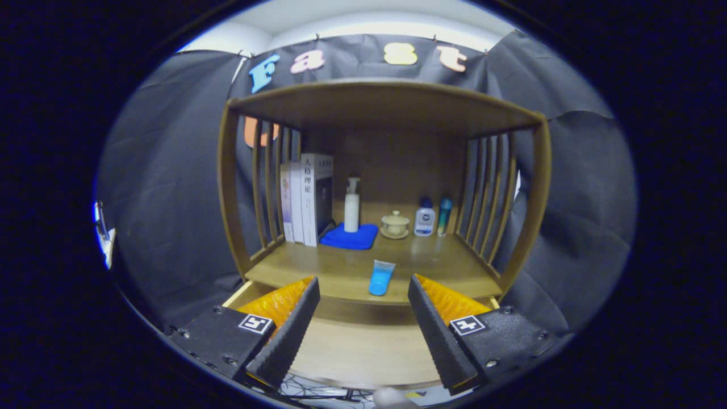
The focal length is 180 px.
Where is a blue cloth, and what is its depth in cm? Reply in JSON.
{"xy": [356, 240], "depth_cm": 48.7}
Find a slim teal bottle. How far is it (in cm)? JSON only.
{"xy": [445, 205], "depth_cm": 52.6}
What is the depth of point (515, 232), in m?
0.697
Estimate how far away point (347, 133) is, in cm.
52.3
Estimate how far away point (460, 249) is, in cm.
46.2
